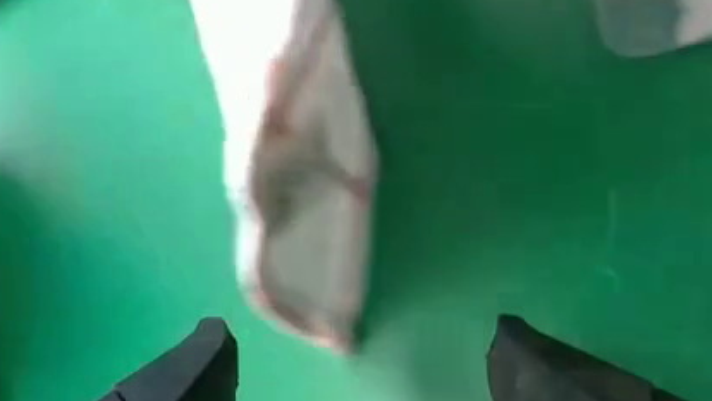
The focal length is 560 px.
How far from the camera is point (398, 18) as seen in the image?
8.78 inches

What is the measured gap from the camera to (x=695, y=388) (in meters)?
0.13

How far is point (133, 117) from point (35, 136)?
2.75 inches

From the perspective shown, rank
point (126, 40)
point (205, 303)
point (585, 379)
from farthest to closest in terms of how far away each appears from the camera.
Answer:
point (126, 40), point (205, 303), point (585, 379)

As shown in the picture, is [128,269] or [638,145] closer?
[638,145]

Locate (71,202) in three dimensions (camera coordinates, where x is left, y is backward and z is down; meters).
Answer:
(0.134, -0.251, 0.001)

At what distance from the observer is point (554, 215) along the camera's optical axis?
0.540ft

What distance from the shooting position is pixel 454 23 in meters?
0.21

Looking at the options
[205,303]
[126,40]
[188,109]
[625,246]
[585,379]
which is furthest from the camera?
[126,40]

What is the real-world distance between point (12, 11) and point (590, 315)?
39.3cm

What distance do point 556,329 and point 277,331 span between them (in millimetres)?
85

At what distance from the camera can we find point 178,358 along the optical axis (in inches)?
3.21

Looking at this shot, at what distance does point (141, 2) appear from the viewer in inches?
11.95

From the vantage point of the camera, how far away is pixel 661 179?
0.16 meters

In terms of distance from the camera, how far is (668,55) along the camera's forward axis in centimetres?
17.4

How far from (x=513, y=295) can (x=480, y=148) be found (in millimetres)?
50

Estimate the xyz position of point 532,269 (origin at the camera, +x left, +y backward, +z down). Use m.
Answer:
(-0.049, -0.160, 0.020)

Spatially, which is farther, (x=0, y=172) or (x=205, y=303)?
(x=0, y=172)

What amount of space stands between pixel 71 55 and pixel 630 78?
279 millimetres

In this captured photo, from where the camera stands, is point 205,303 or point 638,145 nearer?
point 638,145

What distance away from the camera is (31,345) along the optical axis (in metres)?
0.22

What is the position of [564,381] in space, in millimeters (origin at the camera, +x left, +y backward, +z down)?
(-29, -78, 25)

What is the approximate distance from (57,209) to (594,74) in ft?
0.75
